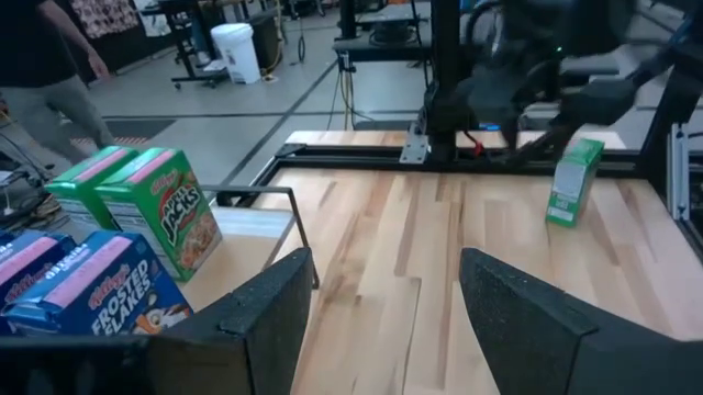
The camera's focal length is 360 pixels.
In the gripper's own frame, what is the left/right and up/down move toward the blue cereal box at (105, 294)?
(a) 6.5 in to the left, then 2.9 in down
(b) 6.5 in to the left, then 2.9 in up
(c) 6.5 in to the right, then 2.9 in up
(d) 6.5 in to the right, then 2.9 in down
(a)
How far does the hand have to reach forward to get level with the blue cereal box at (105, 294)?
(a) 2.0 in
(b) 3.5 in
(b)
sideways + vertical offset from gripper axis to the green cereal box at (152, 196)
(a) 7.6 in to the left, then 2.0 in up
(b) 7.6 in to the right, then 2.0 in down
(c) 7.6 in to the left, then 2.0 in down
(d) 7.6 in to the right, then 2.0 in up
(c)
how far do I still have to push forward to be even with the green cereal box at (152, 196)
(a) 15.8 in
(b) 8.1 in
(b)
